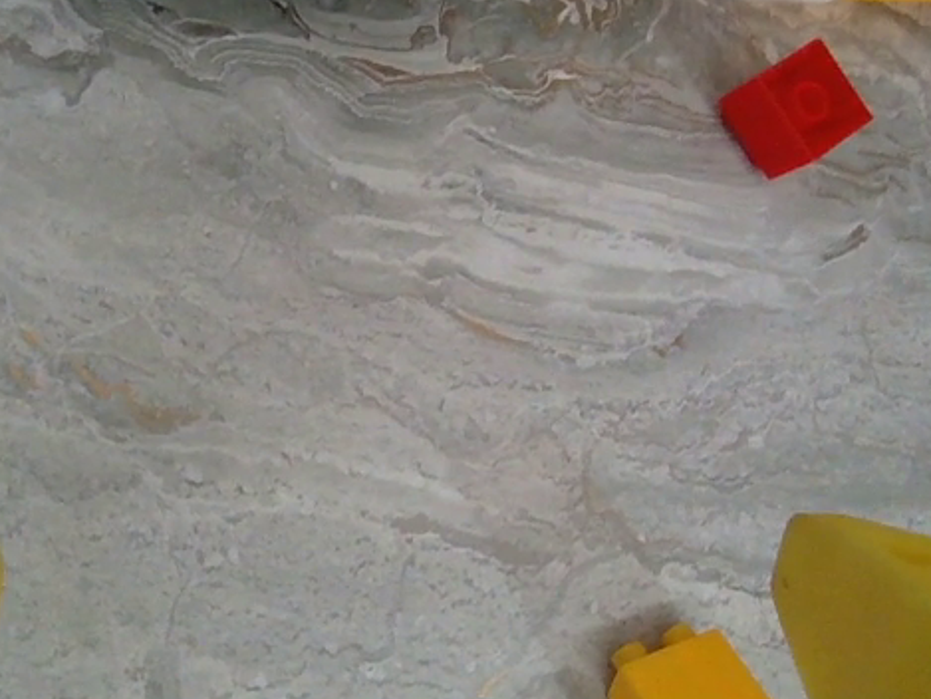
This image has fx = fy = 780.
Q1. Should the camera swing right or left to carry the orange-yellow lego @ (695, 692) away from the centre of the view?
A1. left

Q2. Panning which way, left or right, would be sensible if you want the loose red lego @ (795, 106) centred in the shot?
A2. right

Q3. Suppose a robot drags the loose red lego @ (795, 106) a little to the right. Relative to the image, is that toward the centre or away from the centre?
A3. away from the centre

